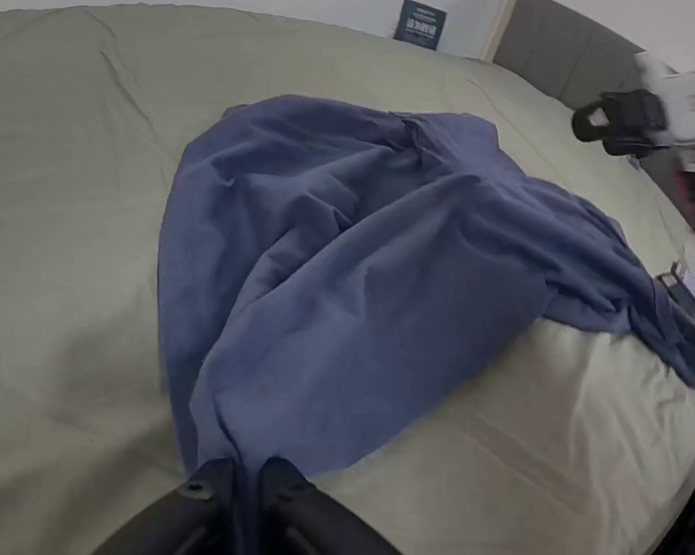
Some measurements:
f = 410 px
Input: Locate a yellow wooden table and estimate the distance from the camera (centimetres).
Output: Not found
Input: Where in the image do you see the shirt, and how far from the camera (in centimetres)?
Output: x=341, y=269, 21.2 cm
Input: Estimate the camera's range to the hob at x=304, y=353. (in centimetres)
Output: Hob not visible
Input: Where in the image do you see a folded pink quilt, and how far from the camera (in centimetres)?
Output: No folded pink quilt visible
